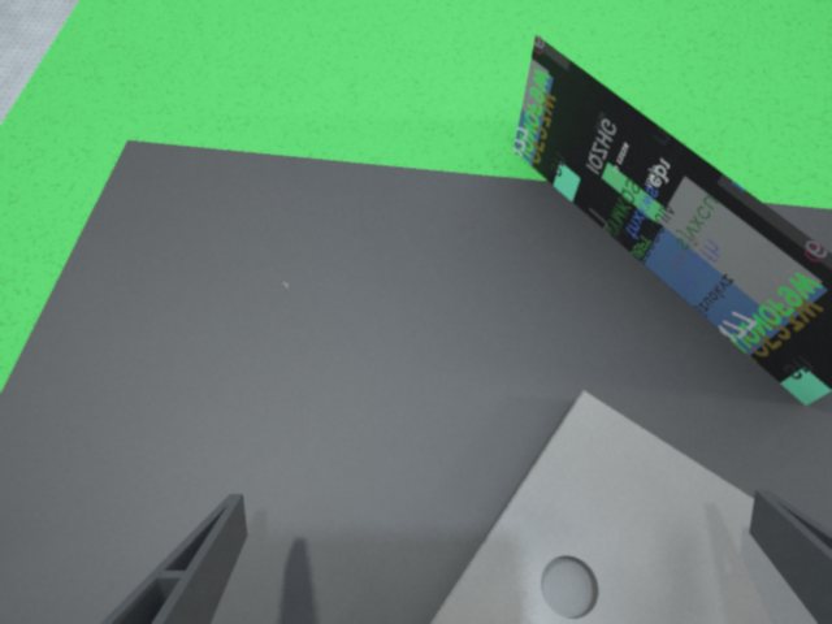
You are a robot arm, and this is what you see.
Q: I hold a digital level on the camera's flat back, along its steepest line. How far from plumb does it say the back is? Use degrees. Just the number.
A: 62
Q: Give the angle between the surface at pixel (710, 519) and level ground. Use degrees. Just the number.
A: 0
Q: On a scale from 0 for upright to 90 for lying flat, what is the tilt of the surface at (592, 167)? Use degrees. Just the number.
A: 0
